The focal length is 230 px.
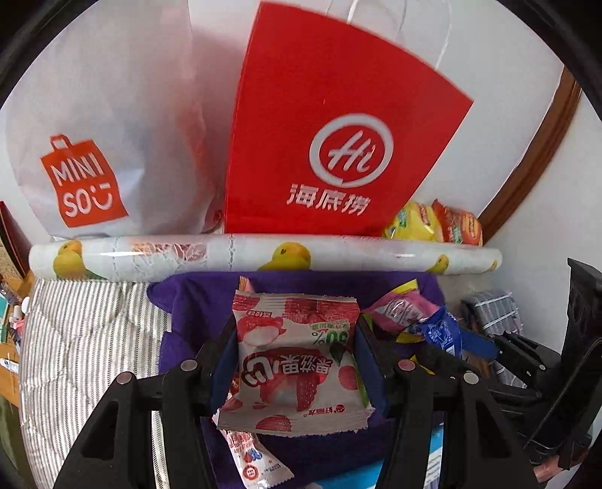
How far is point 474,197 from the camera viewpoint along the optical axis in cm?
46.3

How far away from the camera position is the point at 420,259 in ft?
0.967

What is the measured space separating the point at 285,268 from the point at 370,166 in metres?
0.138

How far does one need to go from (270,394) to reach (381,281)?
0.762 ft

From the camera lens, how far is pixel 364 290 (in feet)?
0.924

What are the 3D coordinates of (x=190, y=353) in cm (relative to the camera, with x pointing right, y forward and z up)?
(-9.1, 17.0, -7.8)

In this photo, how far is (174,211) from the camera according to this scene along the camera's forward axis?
208mm

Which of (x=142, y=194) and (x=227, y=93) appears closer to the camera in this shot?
(x=142, y=194)

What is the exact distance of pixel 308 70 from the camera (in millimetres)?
128

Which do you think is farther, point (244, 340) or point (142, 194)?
point (142, 194)

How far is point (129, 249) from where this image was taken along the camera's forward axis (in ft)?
0.591

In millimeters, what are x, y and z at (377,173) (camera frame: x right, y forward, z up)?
(85, 223, 93)

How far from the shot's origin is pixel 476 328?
30.2 centimetres

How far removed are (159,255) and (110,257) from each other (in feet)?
0.186

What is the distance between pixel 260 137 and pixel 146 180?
104mm

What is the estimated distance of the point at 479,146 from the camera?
0.332 m

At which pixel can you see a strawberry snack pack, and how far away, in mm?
(295, 361), 96 mm

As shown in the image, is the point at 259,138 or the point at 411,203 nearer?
the point at 259,138
